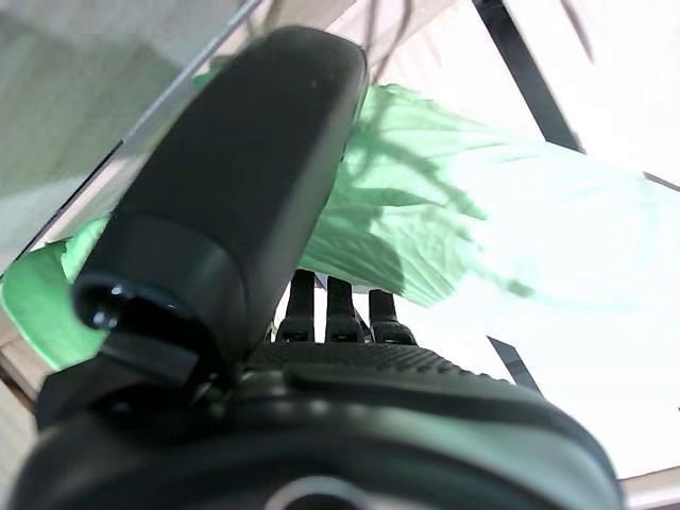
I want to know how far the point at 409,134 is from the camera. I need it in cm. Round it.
About 15 cm.

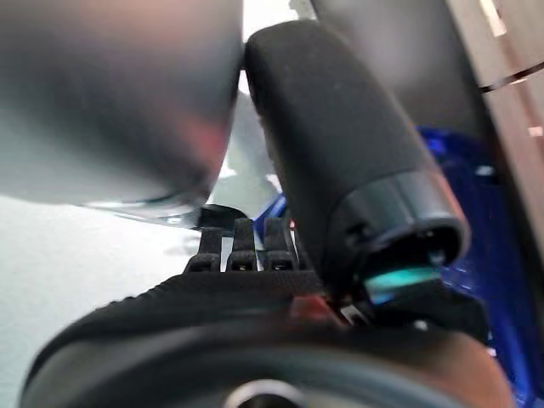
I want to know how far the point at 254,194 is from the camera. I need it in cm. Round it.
About 61 cm.

